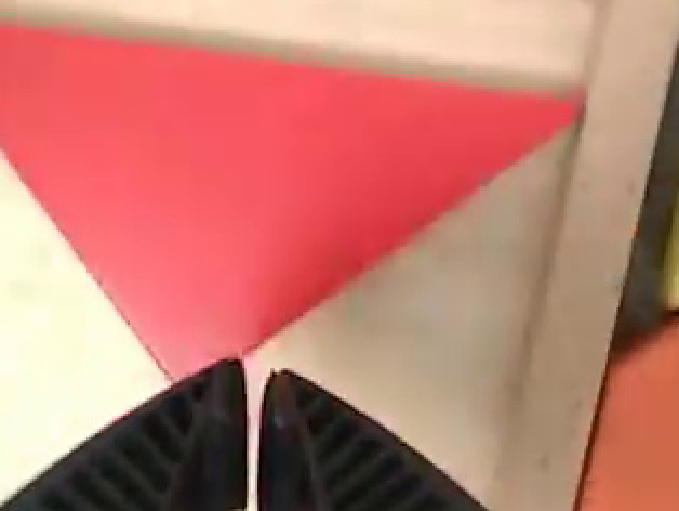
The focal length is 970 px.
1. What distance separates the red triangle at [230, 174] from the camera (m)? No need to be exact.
0.14
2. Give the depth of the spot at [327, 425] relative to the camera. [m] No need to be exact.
0.11
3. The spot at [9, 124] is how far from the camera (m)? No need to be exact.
0.14
